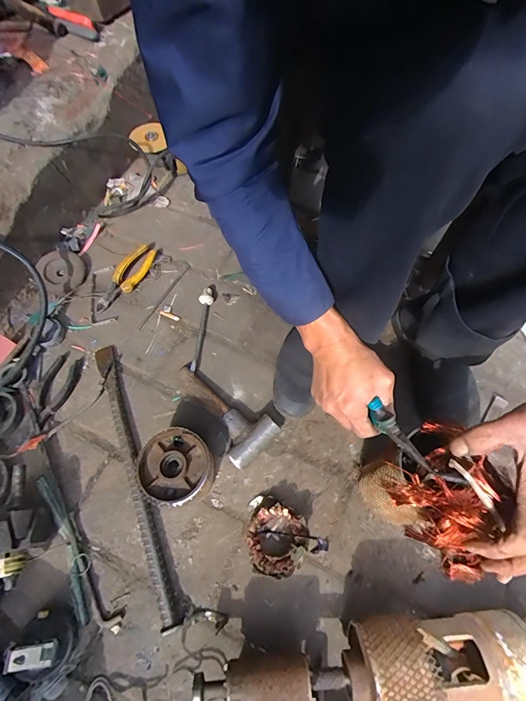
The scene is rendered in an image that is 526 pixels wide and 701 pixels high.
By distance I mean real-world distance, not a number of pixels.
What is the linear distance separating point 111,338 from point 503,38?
64.6 centimetres

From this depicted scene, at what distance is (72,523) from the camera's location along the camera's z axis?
1.761 ft

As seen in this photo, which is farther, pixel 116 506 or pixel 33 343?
pixel 33 343

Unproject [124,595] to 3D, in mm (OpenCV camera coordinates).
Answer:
(-194, 344, 496)

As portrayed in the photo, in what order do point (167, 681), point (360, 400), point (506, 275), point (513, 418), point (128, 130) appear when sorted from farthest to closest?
point (128, 130) → point (167, 681) → point (360, 400) → point (506, 275) → point (513, 418)

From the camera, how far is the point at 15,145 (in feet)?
2.11

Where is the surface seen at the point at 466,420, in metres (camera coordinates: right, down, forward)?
(0.319, 0.110, 0.554)

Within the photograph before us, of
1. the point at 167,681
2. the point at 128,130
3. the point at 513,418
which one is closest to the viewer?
the point at 513,418

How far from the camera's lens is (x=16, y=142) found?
0.65 m

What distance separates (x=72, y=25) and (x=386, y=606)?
1262 millimetres

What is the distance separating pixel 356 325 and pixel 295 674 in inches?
15.77

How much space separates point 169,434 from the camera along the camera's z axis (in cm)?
50.7

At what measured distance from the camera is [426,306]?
0.45 m

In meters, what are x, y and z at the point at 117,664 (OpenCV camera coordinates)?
(-0.192, 0.412, 0.464)

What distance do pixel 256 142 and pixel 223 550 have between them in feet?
1.72

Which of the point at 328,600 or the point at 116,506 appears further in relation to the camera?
the point at 116,506

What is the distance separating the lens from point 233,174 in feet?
1.12

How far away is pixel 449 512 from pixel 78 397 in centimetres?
57.8

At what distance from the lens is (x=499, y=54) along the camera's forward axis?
0.18 meters

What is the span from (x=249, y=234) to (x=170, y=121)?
0.12 metres

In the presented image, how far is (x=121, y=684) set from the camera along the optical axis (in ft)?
1.49

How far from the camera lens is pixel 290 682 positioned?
39.2 cm

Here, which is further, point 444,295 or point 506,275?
point 444,295
